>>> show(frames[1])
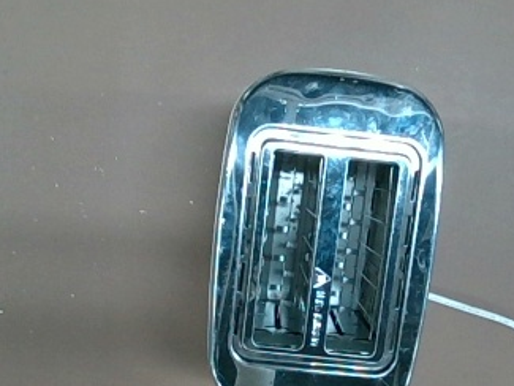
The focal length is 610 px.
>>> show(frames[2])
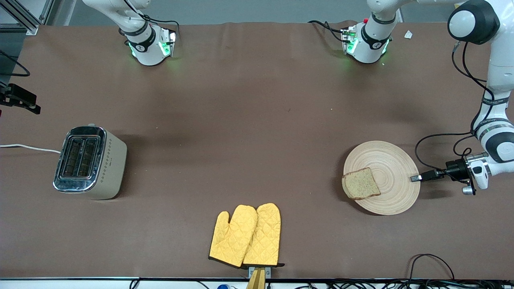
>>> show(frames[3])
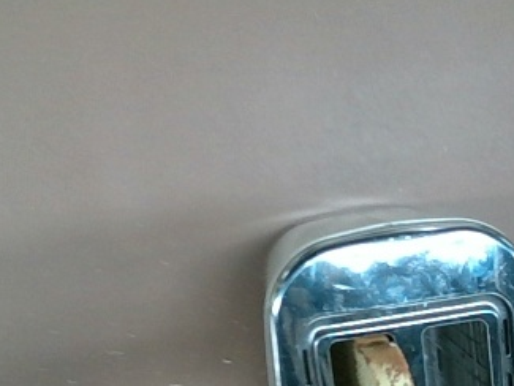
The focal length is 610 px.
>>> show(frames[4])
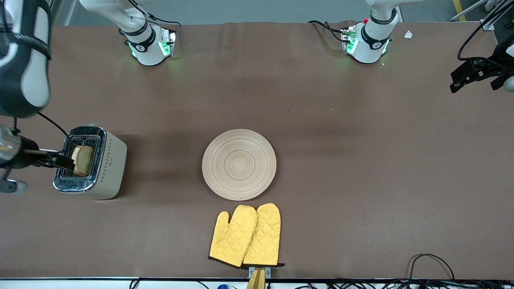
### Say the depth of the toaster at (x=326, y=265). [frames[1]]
The toaster at (x=326, y=265) sits about 0.420 m away.

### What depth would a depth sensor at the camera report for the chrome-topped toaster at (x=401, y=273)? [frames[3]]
Approximately 0.325 m.

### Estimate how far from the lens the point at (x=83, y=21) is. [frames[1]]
0.604 m from the camera.

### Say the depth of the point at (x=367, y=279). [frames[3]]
It's 0.325 m away.

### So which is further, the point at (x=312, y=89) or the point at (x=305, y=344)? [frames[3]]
The point at (x=312, y=89) is further away.

